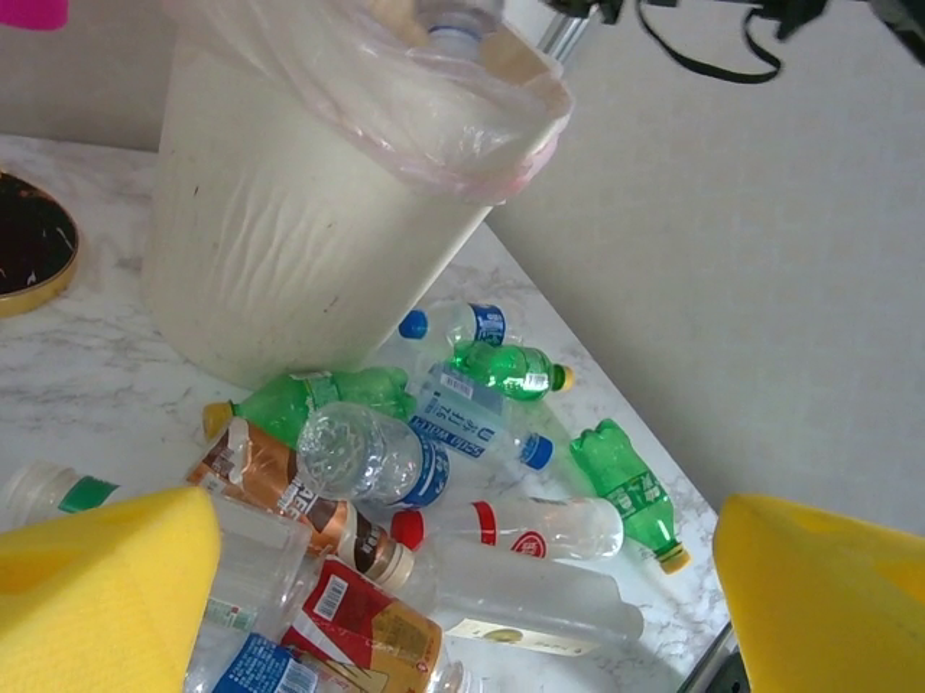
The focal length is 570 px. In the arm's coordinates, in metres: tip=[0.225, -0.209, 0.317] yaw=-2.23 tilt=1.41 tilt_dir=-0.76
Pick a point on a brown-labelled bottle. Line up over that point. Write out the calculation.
Brown-labelled bottle: at (288, 497)
Going straight down, the gripper lands: below the image
Offset right in the image ~ 0.016 m
Offset up in the image ~ 0.155 m
Image right, in the arm's axes = (cos(yaw), sin(yaw)) = (cos(-2.23), sin(-2.23)) = (-0.612, -0.790)
Image up, in the arm's axes = (-sin(yaw), cos(yaw)) = (0.790, -0.612)
Move = offset right * image right + offset up * image up = 0.016 * (-0.612, -0.790) + 0.155 * (0.790, -0.612) = (0.113, -0.107) m
Target = tip + move = (0.225, -0.209) + (0.113, -0.107) = (0.338, -0.316) m
Distance to move = sqrt(0.113**2 + (-0.107)**2) = 0.156 m
Lined up before moving (within 0.02 m)? 0.156 >= 0.02, so no
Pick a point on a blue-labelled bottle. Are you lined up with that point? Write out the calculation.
Blue-labelled bottle: at (375, 454)
Going straight down, the gripper lands: below the image
Offset right in the image ~ 0.050 m
Offset up in the image ~ 0.167 m
Image right, in the arm's axes = (cos(yaw), sin(yaw)) = (cos(-2.23), sin(-2.23)) = (-0.612, -0.790)
Image up, in the arm's axes = (-sin(yaw), cos(yaw)) = (0.790, -0.612)
Move = offset right * image right + offset up * image up = 0.050 * (-0.612, -0.790) + 0.167 * (0.790, -0.612) = (0.101, -0.142) m
Target = tip + move = (0.225, -0.209) + (0.101, -0.142) = (0.326, -0.351) m
Distance to move = sqrt(0.101**2 + (-0.142)**2) = 0.174 m
Lined up (within 0.02 m)? 0.174 >= 0.02, so no
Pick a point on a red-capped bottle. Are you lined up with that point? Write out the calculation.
Red-capped bottle: at (506, 527)
Going straight down, the gripper lands: below the image
Offset right in the image ~ 0.191 m
Offset up in the image ~ 0.194 m
Image right, in the arm's axes = (cos(yaw), sin(yaw)) = (cos(-2.23), sin(-2.23)) = (-0.612, -0.790)
Image up, in the arm's axes = (-sin(yaw), cos(yaw)) = (0.790, -0.612)
Move = offset right * image right + offset up * image up = 0.191 * (-0.612, -0.790) + 0.194 * (0.790, -0.612) = (0.036, -0.270) m
Target = tip + move = (0.225, -0.209) + (0.036, -0.270) = (0.261, -0.479) m
Distance to move = sqrt(0.036**2 + (-0.270)**2) = 0.272 m
Lined up (within 0.02 m)? 0.272 >= 0.02, so no
